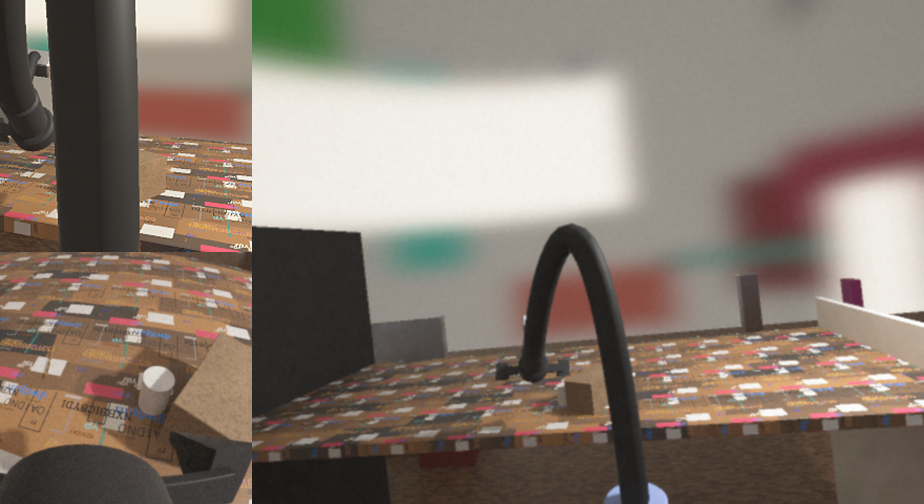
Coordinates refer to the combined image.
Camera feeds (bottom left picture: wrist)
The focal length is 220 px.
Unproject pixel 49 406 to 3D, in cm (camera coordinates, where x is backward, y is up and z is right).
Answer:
(-26.1, -3.7, -9.4)

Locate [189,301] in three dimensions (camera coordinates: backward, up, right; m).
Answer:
(-0.441, 0.158, 0.138)

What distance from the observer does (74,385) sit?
28.5cm

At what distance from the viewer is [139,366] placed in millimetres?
313

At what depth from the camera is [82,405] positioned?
267mm

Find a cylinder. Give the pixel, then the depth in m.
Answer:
[155, 390], 0.228 m

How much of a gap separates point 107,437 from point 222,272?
1.964 ft

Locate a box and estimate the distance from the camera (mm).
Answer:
(222,394), 196 mm

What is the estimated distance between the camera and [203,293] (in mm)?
471

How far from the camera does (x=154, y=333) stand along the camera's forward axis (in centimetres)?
36.3

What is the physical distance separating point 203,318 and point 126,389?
0.23 meters

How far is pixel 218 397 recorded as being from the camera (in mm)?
194

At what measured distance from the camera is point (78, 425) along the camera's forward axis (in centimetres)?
24.8

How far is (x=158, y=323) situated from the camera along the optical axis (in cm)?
38.3
